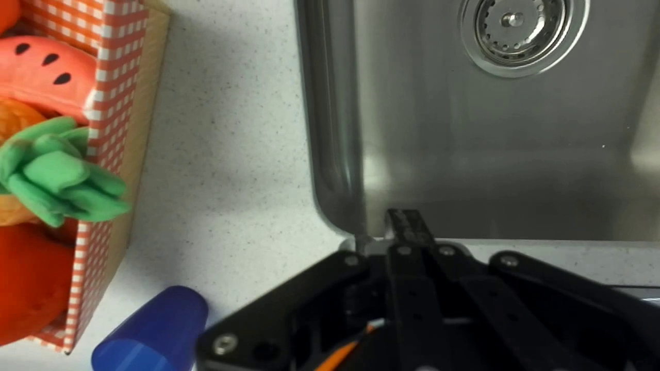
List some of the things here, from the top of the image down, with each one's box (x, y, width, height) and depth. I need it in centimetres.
stainless steel sink: [297, 0, 363, 241], 40.6 cm
metal sink strainer: [461, 0, 129, 77], 38.6 cm
red checkered basket: [16, 0, 153, 353], 19.0 cm
red plush toy: [0, 36, 96, 88], 23.2 cm
red plush toy: [0, 223, 74, 123], 23.9 cm
blue plastic cup: [92, 286, 116, 85], 30.1 cm

